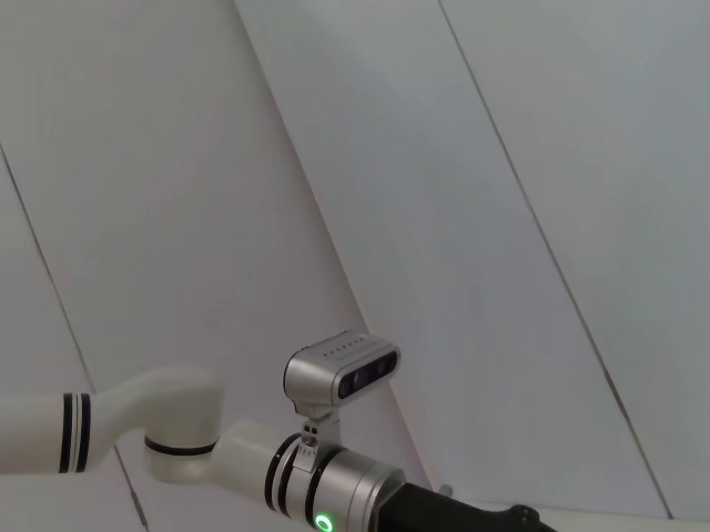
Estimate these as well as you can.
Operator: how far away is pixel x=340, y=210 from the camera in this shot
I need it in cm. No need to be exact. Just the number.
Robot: 102
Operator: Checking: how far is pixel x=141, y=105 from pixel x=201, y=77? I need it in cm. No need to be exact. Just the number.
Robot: 10
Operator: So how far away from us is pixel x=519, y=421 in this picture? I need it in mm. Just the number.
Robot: 854
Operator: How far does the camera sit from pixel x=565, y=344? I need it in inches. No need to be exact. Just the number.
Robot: 30
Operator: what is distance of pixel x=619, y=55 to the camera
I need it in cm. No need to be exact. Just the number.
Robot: 64
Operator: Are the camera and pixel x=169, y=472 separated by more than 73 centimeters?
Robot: No.
